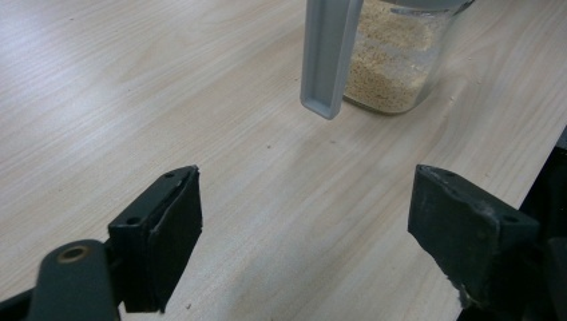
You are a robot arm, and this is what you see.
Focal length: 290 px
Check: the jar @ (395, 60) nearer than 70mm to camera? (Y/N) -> N
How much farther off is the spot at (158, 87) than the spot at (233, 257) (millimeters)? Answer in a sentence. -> The camera's distance to the spot at (158, 87) is greater than its distance to the spot at (233, 257) by 70mm.
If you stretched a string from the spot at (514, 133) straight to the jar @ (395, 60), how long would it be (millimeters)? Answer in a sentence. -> The spot at (514, 133) and the jar @ (395, 60) sit about 90mm from each other.
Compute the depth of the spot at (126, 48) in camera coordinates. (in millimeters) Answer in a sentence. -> As far as I can tell, the spot at (126, 48) is 236mm from the camera.
